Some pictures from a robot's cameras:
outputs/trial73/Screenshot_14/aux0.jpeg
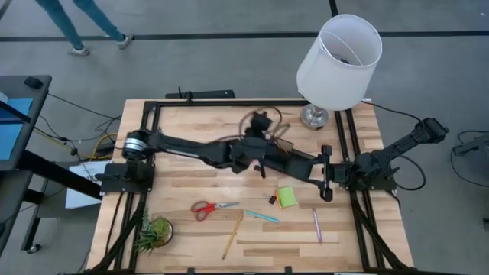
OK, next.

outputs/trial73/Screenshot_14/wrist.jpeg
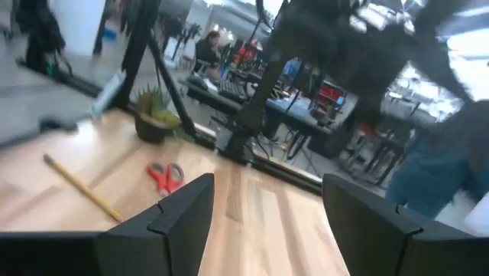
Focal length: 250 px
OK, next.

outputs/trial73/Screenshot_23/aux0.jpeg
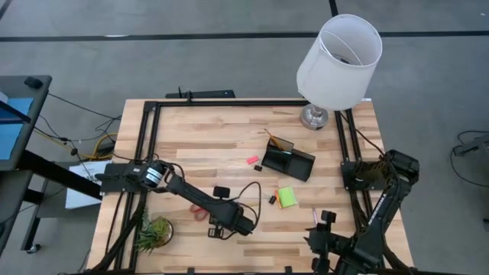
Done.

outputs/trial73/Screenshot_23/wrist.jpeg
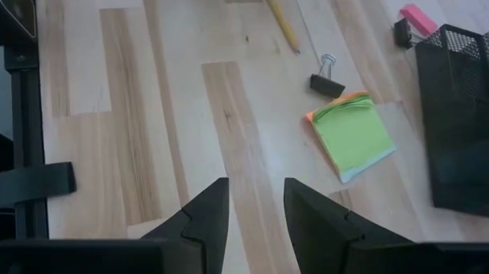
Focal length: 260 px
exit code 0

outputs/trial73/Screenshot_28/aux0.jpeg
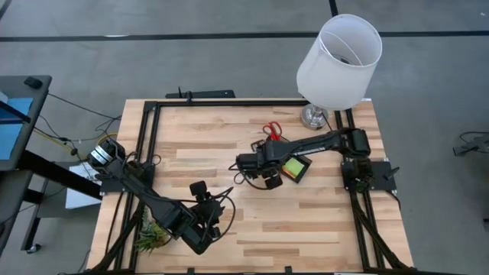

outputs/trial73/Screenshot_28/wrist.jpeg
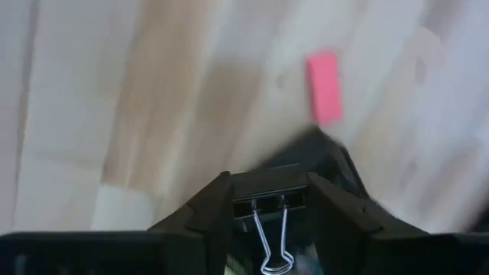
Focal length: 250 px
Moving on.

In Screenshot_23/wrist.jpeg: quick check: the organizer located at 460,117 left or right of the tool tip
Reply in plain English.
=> Relative to the end effector, the organizer located at 460,117 falls on the right.
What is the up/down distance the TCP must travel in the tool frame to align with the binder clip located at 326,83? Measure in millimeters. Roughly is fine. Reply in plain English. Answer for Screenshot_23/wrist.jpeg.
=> Looking through the wrist camera, the vertical separation between the gripper's forward line and the binder clip located at 326,83 is 18 mm up.
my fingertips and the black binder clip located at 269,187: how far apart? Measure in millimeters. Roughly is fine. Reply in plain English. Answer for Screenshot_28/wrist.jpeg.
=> The straight-line distance between the gripper tips and the black binder clip located at 269,187 is 8 mm.
